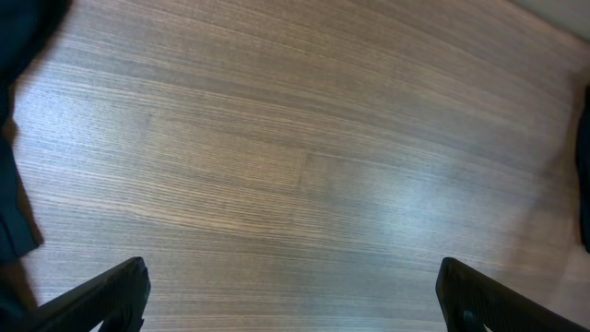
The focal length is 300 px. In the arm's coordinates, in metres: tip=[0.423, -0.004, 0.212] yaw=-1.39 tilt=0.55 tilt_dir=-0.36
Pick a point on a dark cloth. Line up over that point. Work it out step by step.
Dark cloth: at (29, 17)
Spot straight below the gripper: (228, 200)
Error right in the image ≈ -0.161 m
Error up in the image ≈ 0.152 m
Image right, in the arm's axes = (cos(yaw), sin(yaw)) = (cos(-1.39), sin(-1.39)) = (0.180, -0.984)
Image up, in the arm's axes = (-sin(yaw), cos(yaw)) = (0.984, 0.180)
Move = error right * image right + error up * image up = -0.161 * (0.180, -0.984) + 0.152 * (0.984, 0.180) = (0.121, 0.186) m
Target = tip + move = (0.423, -0.004) + (0.121, 0.186) = (0.544, 0.182) m
Length of the move = sqrt(0.121^2 + 0.186^2) = 0.222 m
Lined up to begin with (within 0.02 m)? 0.222 >= 0.02, so no
